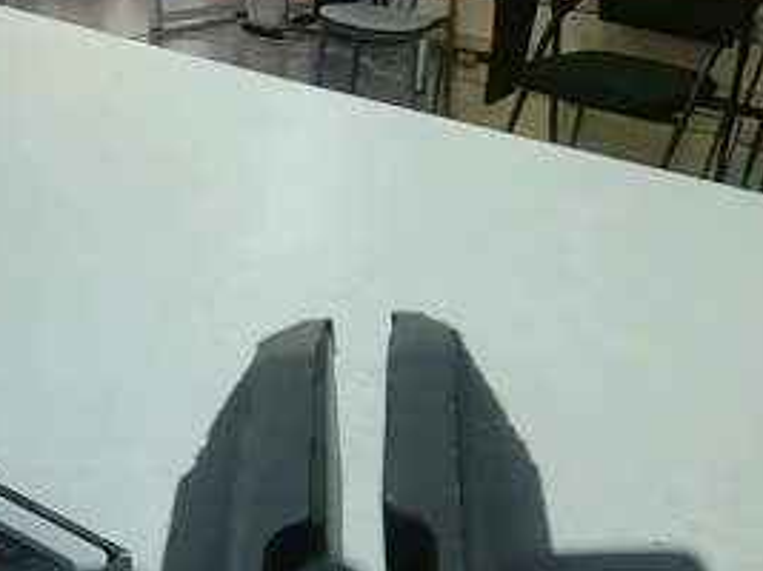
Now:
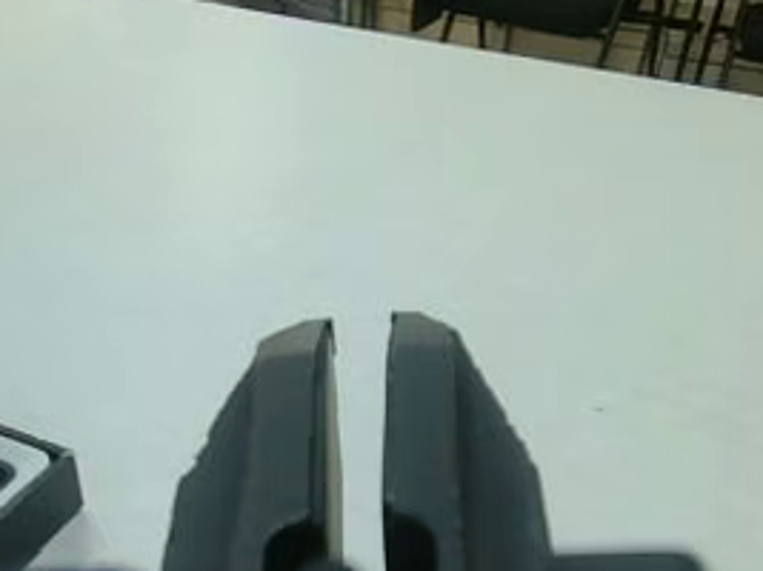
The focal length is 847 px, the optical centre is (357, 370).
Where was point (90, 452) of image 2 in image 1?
[139, 546]
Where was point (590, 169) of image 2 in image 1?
[656, 278]
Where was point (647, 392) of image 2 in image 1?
[703, 527]
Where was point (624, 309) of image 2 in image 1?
[684, 433]
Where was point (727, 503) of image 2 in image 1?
out of view
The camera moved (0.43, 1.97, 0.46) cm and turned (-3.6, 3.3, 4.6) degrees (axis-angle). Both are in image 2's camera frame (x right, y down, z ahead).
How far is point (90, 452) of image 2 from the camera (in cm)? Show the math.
Match in image 1: (139, 546)
Lens distortion: small
Corrected for the turn = (139, 546) rotated by (3.6, -3.3, -4.6) degrees = (102, 512)
Parallax in y = 512 - 452 = 60 px
Pixels from centre = 512 - 370 = 142 px
Depth = (focal length * move down - pixels from centre * move ahead) / parallax = (847 * 1.97 - 142 * 0.46) / 60 = (1668.59 - 65.32) / 60 = 1603.27 / 60 = 26.7 cm
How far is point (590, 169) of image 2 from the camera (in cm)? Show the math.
Match in image 1: (656, 278)
Lens distortion: small
Corrected for the turn = (656, 278) rotated by (3.6, -3.3, -4.6) degrees = (594, 204)
Parallax in y = 204 - 169 = 35 px
Pixels from centre = 204 - 370 = -166 px
Depth = (focal length * move down - pixels from centre * move ahead) / parallax = (847 * 1.97 - (-166) * 0.46) / 35 = (1668.59 - (-76.36)) / 35 = 1744.95 / 35 = 49.9 cm
